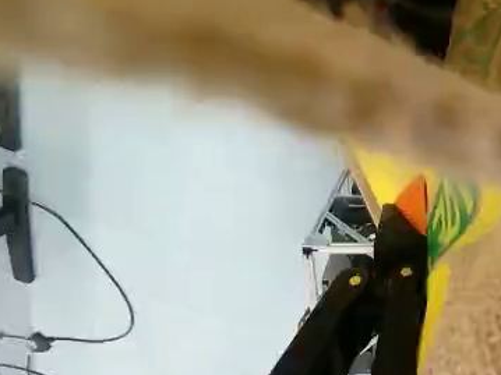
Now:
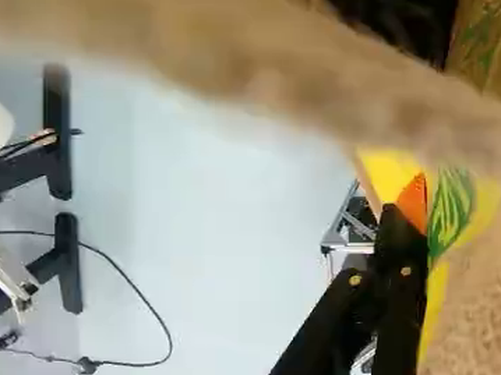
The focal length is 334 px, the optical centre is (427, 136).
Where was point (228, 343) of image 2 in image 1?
[196, 315]
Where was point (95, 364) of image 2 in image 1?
[49, 340]
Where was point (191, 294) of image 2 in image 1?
[155, 260]
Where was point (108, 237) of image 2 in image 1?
[63, 198]
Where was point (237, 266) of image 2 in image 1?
[206, 228]
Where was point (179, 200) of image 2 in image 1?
[140, 152]
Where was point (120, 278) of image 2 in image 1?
[77, 244]
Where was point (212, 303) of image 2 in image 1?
[178, 269]
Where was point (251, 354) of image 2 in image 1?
[222, 327]
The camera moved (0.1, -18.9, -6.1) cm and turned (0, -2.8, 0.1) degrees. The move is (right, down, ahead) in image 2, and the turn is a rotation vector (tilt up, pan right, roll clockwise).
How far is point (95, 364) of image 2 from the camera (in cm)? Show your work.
In image 1: (49, 340)
Lens distortion: too large to triangulate
Depth ~ 156.9 cm
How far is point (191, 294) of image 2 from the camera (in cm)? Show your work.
In image 1: (155, 260)
Lens distortion: small
Without the rotation = (155, 260) rotated by (0, 2.8, -0.1) degrees = (181, 256)
Parallax in y = 256 - 294 = -38 px
Pixels from centre = 256 - 136 = 120 px
Depth = (focal length * move down - pixels from centre * move ahead) / parallax = (334 * (-18.9) - 120 * (-6.1)) / (-38) = (-6312.6 - (-732)) / (-38) = -5580.6 / (-38) = 146.9 cm
